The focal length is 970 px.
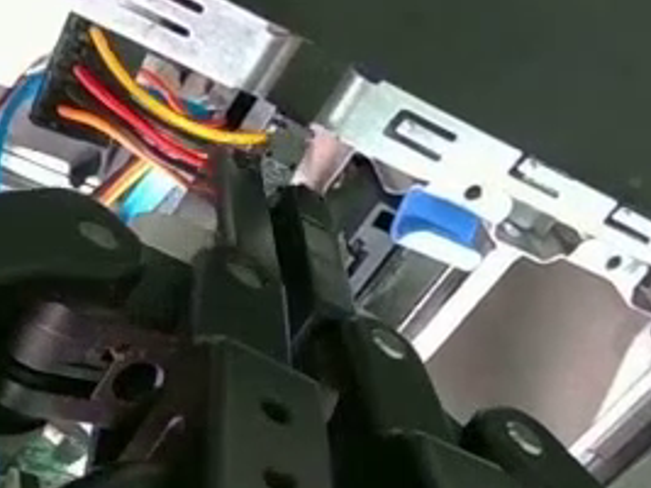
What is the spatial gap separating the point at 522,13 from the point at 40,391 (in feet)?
0.284

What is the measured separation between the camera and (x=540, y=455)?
12.4 cm

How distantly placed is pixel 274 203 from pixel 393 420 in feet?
0.184

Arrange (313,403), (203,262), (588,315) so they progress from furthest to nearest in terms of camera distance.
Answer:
1. (588,315)
2. (203,262)
3. (313,403)

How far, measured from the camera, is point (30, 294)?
0.330 feet

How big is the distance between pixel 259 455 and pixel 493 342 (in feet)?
0.669

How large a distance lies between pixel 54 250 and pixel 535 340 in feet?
0.608

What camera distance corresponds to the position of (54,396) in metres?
0.109

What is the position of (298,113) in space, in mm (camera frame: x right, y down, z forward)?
(-5, -20, 151)

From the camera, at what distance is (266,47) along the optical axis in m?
0.143

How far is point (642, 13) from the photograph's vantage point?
0.148 metres

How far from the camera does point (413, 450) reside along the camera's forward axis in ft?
0.348

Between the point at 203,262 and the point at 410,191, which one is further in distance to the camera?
the point at 410,191

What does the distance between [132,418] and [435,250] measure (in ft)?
0.272

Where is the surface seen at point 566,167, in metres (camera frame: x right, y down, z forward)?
(0.038, -0.012, 0.161)

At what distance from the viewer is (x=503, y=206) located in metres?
0.181

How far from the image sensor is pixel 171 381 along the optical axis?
10.3 cm

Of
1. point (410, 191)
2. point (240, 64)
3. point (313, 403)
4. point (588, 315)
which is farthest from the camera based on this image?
point (588, 315)

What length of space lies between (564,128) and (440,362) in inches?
6.15

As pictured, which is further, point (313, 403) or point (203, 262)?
point (203, 262)

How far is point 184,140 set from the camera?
16.7 cm

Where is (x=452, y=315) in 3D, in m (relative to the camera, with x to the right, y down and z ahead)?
(0.025, 0.015, 0.201)

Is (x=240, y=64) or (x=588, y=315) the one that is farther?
(x=588, y=315)
